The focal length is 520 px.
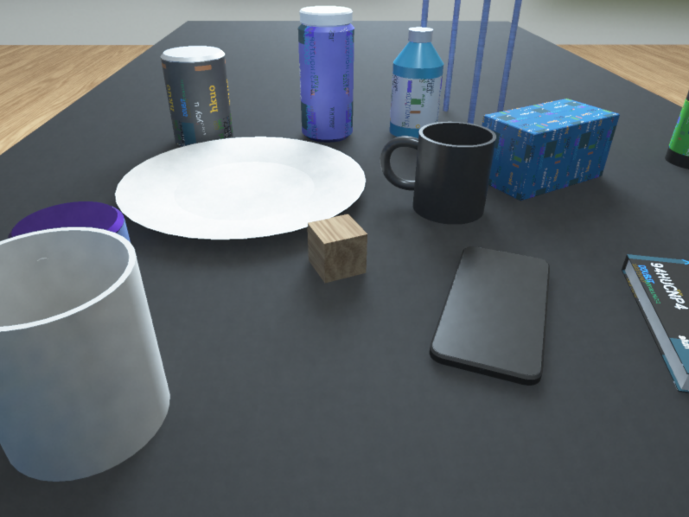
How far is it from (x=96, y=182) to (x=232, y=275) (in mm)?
251

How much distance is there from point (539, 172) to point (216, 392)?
38.7 cm

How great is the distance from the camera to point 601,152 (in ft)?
1.857

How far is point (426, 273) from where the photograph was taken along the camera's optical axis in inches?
16.56

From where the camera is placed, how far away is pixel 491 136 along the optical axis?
0.481 metres

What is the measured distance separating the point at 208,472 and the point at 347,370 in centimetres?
10.2

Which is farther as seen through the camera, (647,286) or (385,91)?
(385,91)

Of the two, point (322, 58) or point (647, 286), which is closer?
point (647, 286)

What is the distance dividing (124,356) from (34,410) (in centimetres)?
4.3

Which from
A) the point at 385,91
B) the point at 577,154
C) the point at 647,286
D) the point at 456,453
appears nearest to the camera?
the point at 456,453

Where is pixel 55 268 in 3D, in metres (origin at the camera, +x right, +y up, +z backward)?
(-0.160, -0.006, -0.289)

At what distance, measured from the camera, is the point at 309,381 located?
0.320 metres

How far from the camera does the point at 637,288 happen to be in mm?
396

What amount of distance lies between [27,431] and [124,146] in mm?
490

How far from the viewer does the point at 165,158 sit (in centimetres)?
58.9

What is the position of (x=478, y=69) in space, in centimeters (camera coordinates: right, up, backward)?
(16.7, 23.6, -65.1)

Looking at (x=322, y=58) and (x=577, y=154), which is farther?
(x=322, y=58)

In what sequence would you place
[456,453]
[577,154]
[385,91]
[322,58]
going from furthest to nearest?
[385,91] > [322,58] > [577,154] > [456,453]

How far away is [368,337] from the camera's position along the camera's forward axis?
0.354 meters

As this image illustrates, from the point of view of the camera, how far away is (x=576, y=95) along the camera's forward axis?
34.47 inches

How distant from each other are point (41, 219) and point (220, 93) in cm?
28.2

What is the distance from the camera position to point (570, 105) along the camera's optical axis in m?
0.575

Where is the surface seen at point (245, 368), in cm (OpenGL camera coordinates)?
(-6.2, -7.0, -32.9)
